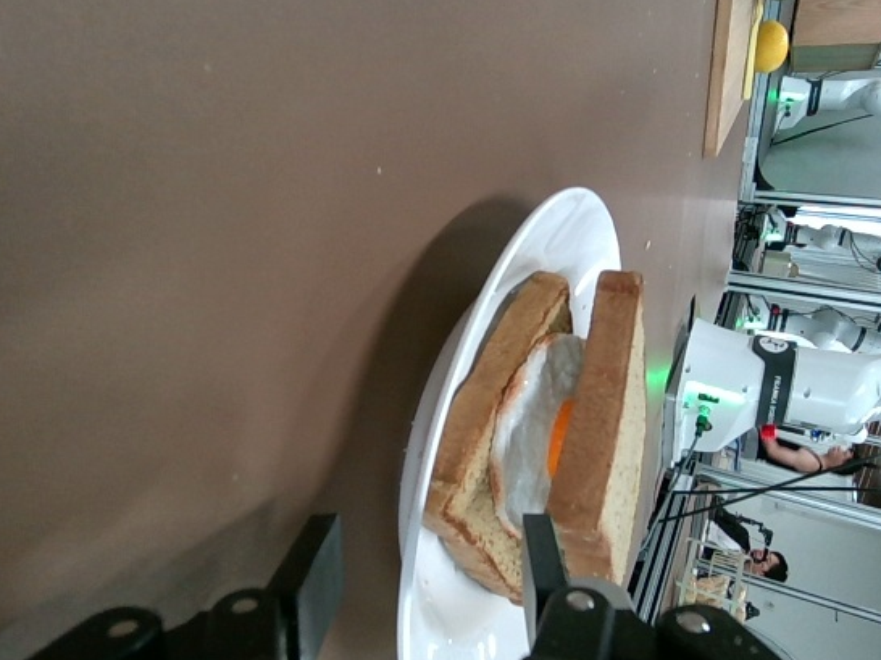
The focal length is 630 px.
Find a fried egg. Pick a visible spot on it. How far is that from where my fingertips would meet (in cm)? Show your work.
Where the fingertips would meet: pixel (430, 546), depth ≈ 16.4 cm
Fried egg: pixel (531, 423), depth ≈ 25.0 cm
Forward = object depth - fingertip depth = 25.0 - 16.4 = 8.6 cm
Right of the fingertips ≈ 3.5 cm
Down from the fingertips ≈ -1.7 cm
Distance = sqrt(forward^2 + right^2 + down^2) = sqrt(8.6^2 + 3.5^2 + (-1.7)^2) = 9.4 cm
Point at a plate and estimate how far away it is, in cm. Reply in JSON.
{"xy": [462, 638], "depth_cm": 25.7}
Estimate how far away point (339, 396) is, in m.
0.186
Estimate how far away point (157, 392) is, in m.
0.129
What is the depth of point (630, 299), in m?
0.259
